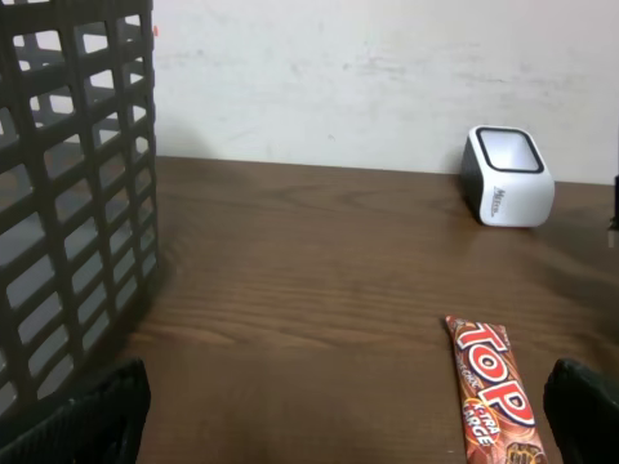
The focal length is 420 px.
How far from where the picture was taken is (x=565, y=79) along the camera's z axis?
1.751 ft

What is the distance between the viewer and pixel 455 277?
402mm

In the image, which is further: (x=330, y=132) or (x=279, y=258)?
(x=330, y=132)

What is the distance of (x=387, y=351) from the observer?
0.320 m

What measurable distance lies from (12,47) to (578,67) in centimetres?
60.9

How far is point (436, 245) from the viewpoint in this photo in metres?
0.449

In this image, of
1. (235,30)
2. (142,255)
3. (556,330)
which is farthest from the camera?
(235,30)

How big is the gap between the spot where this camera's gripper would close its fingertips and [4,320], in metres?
0.161

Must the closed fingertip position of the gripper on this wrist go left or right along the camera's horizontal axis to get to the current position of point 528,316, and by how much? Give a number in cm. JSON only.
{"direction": "right", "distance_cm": 18.7}

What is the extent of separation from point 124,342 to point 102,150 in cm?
15.5

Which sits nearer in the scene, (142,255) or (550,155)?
(142,255)

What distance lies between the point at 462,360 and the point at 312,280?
152 millimetres

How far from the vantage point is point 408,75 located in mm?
547

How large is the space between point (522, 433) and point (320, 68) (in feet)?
1.550

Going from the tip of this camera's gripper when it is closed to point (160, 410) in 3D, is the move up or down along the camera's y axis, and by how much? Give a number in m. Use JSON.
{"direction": "down", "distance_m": 0.081}

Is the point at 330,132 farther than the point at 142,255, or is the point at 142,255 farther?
the point at 330,132

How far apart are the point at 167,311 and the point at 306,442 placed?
0.162 metres

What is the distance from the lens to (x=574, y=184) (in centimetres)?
60.3

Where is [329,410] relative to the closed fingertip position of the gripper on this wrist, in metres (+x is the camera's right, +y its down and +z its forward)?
(0.006, 0.084, 0.181)

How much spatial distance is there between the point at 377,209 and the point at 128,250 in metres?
0.307

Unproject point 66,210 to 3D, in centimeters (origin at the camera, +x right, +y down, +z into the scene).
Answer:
(-12.1, -1.1, 22.0)

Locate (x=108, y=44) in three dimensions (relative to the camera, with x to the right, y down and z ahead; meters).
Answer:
(-0.105, -0.099, 0.228)

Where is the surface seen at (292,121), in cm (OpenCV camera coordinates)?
(-2.3, -15.5, 59.2)

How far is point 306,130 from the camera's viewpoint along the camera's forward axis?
598 mm

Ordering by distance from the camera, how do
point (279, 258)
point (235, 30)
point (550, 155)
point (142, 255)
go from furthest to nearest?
point (550, 155), point (235, 30), point (279, 258), point (142, 255)

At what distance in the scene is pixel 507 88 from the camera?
1.789ft

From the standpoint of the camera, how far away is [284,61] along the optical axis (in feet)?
1.805
